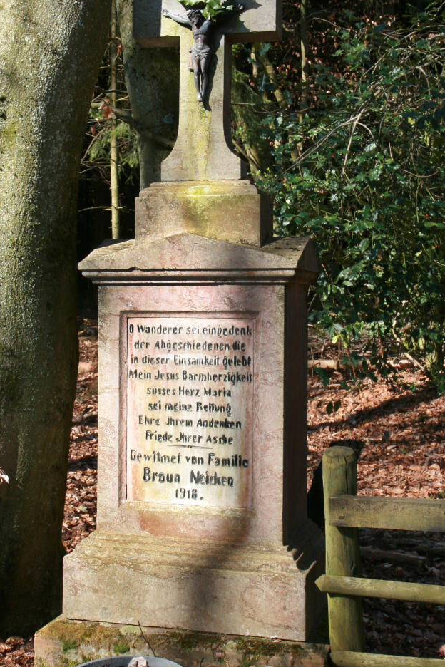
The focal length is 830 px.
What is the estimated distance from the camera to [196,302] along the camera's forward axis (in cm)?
428

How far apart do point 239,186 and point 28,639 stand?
2816 mm

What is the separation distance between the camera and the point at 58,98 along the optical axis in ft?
15.0

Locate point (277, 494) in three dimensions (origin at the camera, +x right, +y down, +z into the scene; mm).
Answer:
(272, 798, 4194)

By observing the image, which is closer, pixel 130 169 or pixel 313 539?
pixel 313 539

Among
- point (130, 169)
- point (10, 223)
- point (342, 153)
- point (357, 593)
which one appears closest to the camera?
point (357, 593)

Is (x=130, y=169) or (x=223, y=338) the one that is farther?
(x=130, y=169)

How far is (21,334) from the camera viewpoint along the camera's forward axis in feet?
15.1

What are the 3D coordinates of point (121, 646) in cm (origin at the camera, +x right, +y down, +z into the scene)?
(-50, 155, 417)

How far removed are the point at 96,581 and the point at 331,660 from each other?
1211 mm

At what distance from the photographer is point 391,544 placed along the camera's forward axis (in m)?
6.15

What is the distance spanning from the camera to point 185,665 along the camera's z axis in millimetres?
4096

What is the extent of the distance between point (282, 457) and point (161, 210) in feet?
4.73

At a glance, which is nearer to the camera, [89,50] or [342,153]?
[89,50]

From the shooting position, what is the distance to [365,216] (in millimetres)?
6707

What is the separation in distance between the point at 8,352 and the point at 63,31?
181 cm

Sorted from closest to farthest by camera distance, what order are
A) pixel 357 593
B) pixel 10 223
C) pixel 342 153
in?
pixel 357 593, pixel 10 223, pixel 342 153

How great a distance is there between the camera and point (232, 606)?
4.06 m

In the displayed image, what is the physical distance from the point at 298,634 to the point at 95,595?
1.04 meters

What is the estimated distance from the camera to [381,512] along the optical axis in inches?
149

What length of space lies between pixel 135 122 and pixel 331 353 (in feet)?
18.3

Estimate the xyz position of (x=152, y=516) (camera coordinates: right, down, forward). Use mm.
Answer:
(-369, 955, 4381)

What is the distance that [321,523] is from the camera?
5350 millimetres
